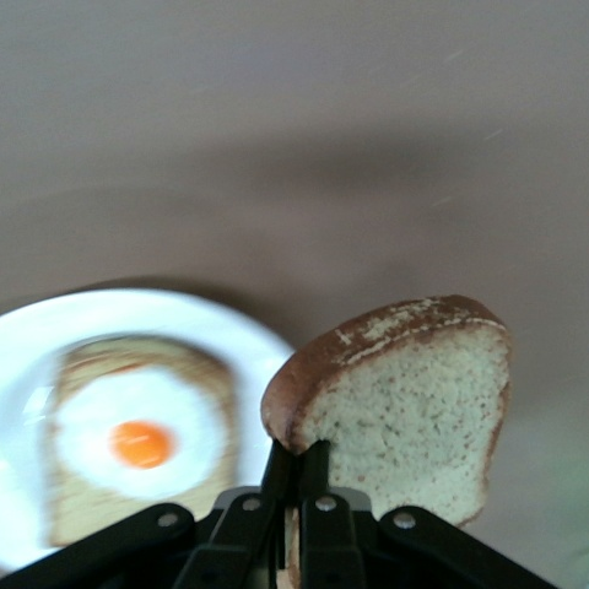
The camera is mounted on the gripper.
What is the distance between the camera and the bread at pixel x=406, y=385, in inches?
6.8 in
Width of the fried egg please. Use inches.
3.8 in
